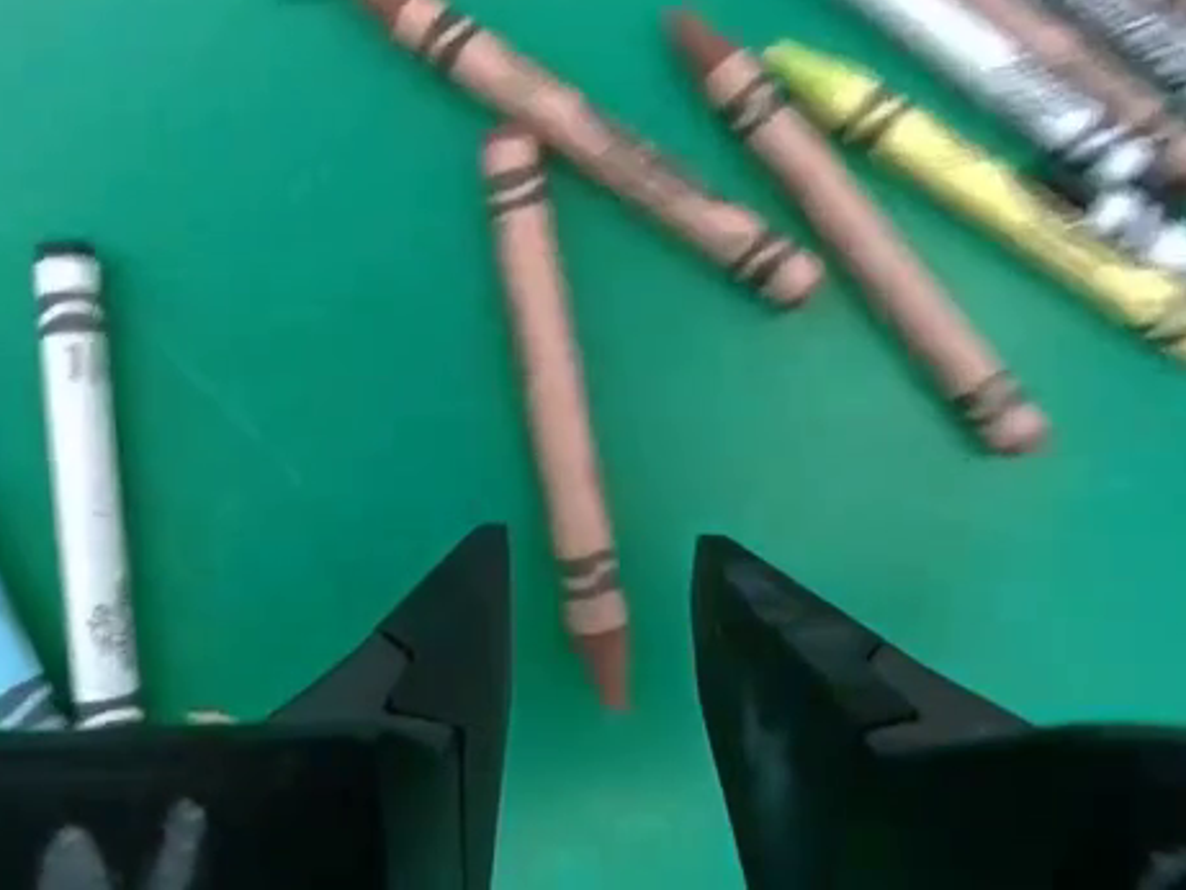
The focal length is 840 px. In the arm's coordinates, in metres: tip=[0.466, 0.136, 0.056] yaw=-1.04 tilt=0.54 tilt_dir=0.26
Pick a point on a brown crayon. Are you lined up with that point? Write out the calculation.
Brown crayon: at (556, 402)
Where the gripper would land: (567, 572)
Offset right in the image ≈ -0.002 m
Offset up in the image ≈ 0.026 m
Image right, in the arm's axes = (cos(yaw), sin(yaw)) = (cos(-1.04), sin(-1.04)) = (0.506, -0.862)
Image up, in the arm's axes = (-sin(yaw), cos(yaw)) = (0.862, 0.506)
Move = offset right × image right + offset up × image up = -0.002 × (0.506, -0.862) + 0.026 × (0.862, 0.506) = (0.021, 0.015) m
New position = tip + move = (0.466, 0.136) + (0.021, 0.015) = (0.487, 0.151) m
Length of the move = √(0.021² + 0.015²) = 0.026 m
Lined up (within 0.02 m)? 0.026 ≥ 0.02, so no
